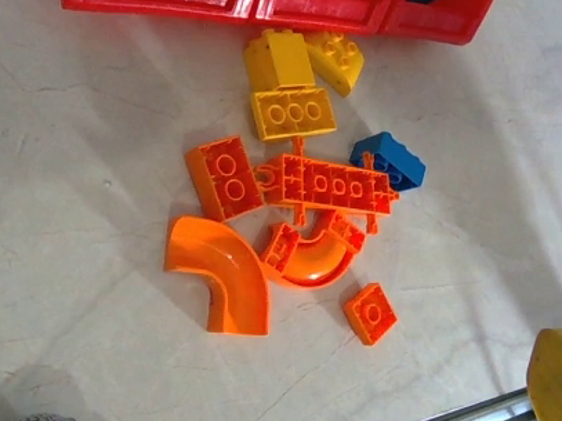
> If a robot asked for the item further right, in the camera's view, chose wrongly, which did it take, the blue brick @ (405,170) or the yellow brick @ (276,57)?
The yellow brick
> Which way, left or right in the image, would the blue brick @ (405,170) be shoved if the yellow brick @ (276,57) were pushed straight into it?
Right
